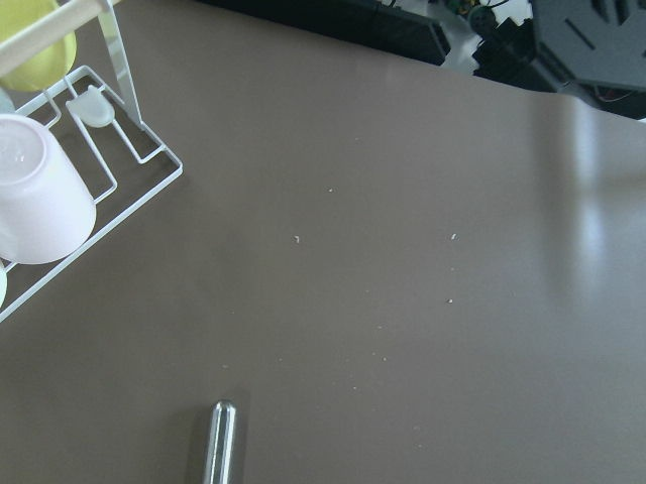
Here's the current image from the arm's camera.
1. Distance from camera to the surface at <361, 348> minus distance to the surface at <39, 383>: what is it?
0.082 m.
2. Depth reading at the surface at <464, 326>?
0.520 m.
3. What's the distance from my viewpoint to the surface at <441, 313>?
0.516 m.
